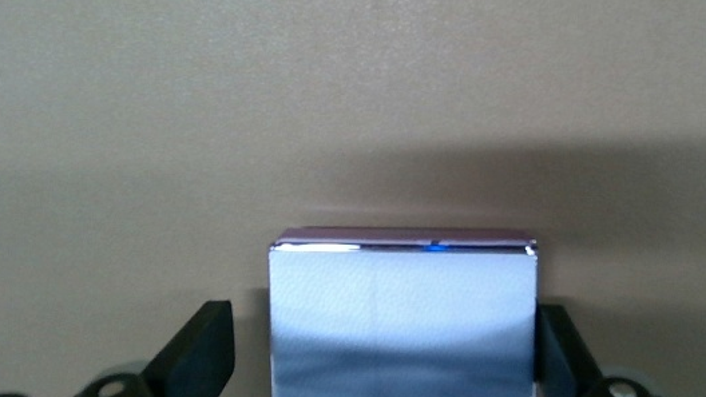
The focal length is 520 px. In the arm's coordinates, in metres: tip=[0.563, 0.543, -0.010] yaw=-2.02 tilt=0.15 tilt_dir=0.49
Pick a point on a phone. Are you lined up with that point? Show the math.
Phone: pixel (385, 332)
Where the gripper would land: (390, 317)
Offset right in the image ≈ 0.004 m
Offset up in the image ≈ 0.006 m (measured parallel to the ground, though from here the point appears below the landing spot)
Image right, in the arm's axes = (cos(yaw), sin(yaw)) = (cos(-2.02), sin(-2.02)) = (-0.434, -0.901)
Image up, in the arm's axes = (-sin(yaw), cos(yaw)) = (0.901, -0.434)
Move = offset right × image right + offset up × image up = 0.004 × (-0.434, -0.901) + 0.006 × (0.901, -0.434) = (0.004, -0.006) m
Goal = tip + move = (0.563, 0.543) + (0.004, -0.006) = (0.567, 0.537) m
Length of the move = √(0.004² + (-0.006)²) = 0.007 m
Lined up (within 0.02 m)? 0.007 < 0.02, so yes
